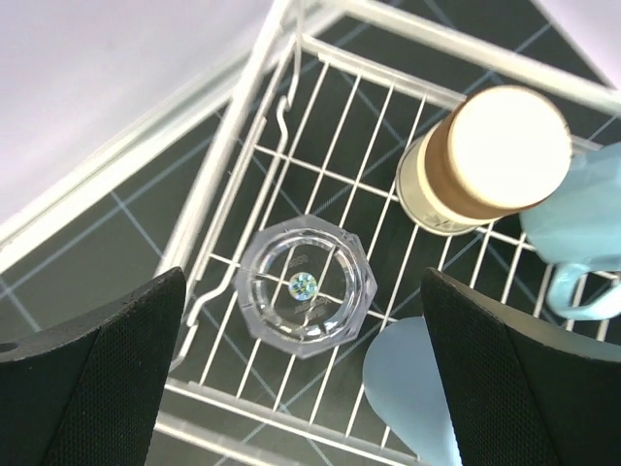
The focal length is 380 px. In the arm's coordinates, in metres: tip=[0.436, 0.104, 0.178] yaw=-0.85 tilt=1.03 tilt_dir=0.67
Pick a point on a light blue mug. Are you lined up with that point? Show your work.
Light blue mug: pixel (572, 228)
Going straight down, the gripper lands at: (288, 287)
Gap right in the picture ≈ 0.174 m
Gap up in the picture ≈ 0.035 m
Picture right, in the arm's axes = (cos(yaw), sin(yaw)) = (cos(-0.85), sin(-0.85)) = (0.660, -0.751)
Picture up, in the arm's axes = (-sin(yaw), cos(yaw)) = (0.751, 0.660)
Move = gap right · picture right + gap up · picture up = 0.174 · (0.660, -0.751) + 0.035 · (0.751, 0.660) = (0.141, -0.108) m
New position = tip + move = (0.436, 0.104) + (0.141, -0.108) = (0.577, -0.004) m
Distance to move = √(0.141² + (-0.108)²) = 0.178 m
Lined up (within 0.02 m)? 0.178 ≥ 0.02, so no
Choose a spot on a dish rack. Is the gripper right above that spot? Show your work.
Dish rack: pixel (548, 80)
Going straight down, the gripper lands at: (288, 287)
Gap right in the picture ≈ 0.154 m
Gap up in the picture ≈ 0.123 m
Picture right, in the arm's axes = (cos(yaw), sin(yaw)) = (cos(-0.85), sin(-0.85)) = (0.660, -0.751)
Picture up, in the arm's axes = (-sin(yaw), cos(yaw)) = (0.751, 0.660)
Move = gap right · picture right + gap up · picture up = 0.154 · (0.660, -0.751) + 0.123 · (0.751, 0.660) = (0.194, -0.034) m
New position = tip + move = (0.436, 0.104) + (0.194, -0.034) = (0.630, 0.070) m
Distance to move = √(0.194² + (-0.034)²) = 0.197 m
Lined up (within 0.02 m)? 0.197 ≥ 0.02, so no
